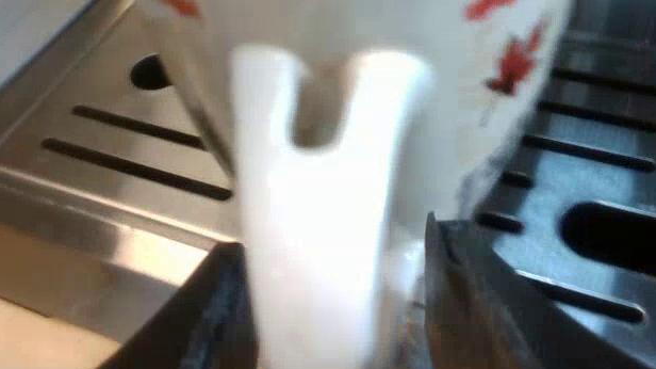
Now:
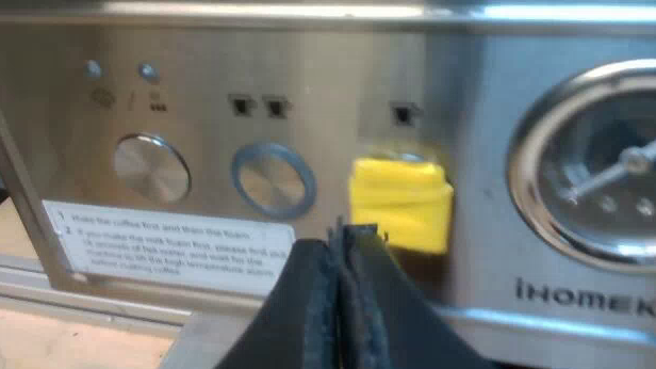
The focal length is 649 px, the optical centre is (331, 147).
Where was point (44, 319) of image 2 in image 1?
out of view
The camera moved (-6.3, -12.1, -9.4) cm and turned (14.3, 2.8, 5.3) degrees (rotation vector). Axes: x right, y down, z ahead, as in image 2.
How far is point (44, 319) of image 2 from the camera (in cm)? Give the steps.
Same point in image 1: out of view, so can't triangulate
Depth ≈ 51.0 cm
